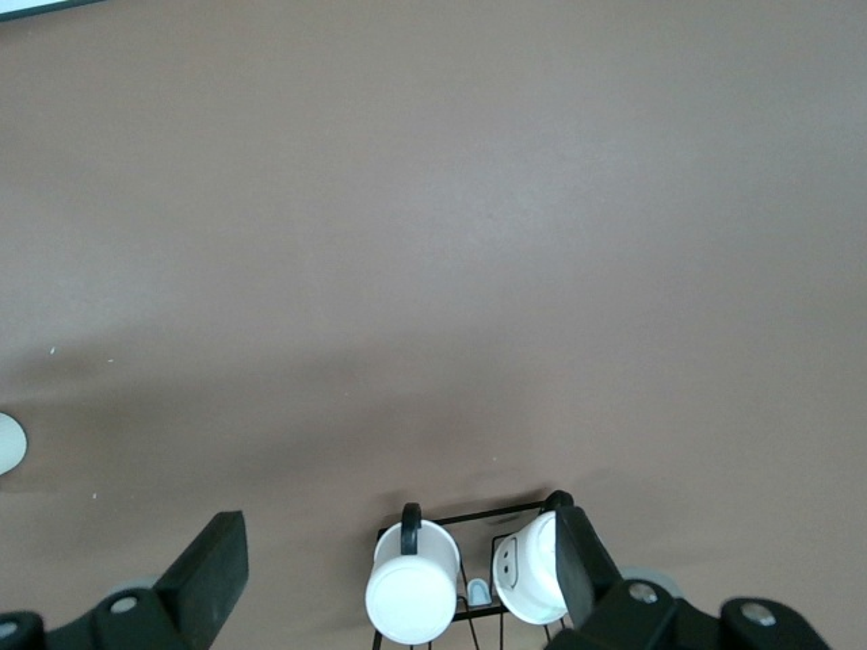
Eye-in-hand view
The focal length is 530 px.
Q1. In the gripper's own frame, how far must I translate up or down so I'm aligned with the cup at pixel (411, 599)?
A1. 24.1 cm down

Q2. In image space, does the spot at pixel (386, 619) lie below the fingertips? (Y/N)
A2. Y

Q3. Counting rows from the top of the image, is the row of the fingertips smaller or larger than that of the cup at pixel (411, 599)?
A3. smaller

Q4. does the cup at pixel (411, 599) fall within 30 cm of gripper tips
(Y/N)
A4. N

